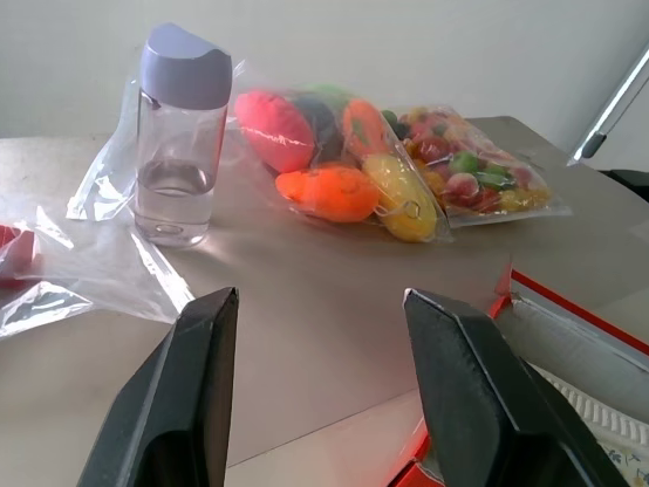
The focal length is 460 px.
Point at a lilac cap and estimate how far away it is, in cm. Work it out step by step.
Position in the image: (186, 73)
Edges: (143, 50), (229, 95)
Span in the image = √((229 - 143)² + (95 - 50)²) = 97 px
Actual span ≈ 5.4 cm
Distance = focal length · actual span / span in the image = 460 · 5.4 / 97 = 25.6 cm
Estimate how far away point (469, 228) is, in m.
0.446
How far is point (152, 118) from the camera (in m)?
0.274
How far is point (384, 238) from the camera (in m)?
0.398
